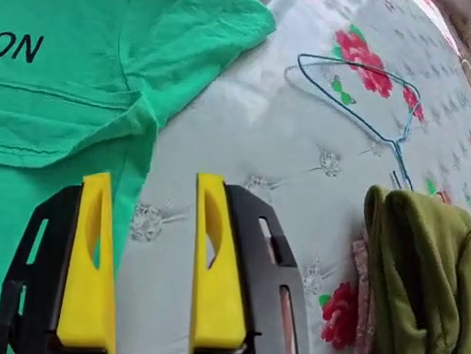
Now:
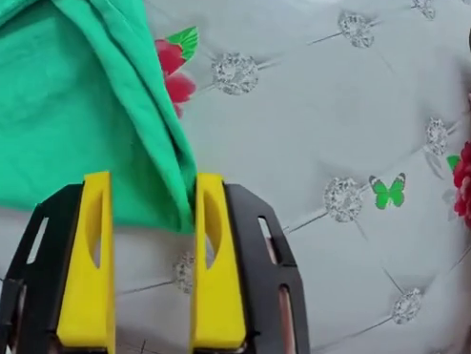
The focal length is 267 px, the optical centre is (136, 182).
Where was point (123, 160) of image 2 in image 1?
hidden
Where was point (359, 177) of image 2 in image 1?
hidden
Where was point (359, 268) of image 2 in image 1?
out of view
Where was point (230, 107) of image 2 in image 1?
[133, 252]
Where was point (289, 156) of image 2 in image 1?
[174, 297]
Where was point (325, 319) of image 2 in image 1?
out of view
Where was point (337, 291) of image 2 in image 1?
out of view
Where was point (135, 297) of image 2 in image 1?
out of view
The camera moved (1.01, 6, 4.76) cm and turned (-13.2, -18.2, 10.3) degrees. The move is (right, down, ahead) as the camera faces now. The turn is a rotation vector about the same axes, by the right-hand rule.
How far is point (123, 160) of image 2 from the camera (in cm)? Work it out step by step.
In image 1: hidden, so can't triangulate
Estimated depth: about 20.5 cm
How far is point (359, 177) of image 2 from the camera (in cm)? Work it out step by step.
In image 1: hidden, so can't triangulate
Estimated depth: about 17.3 cm
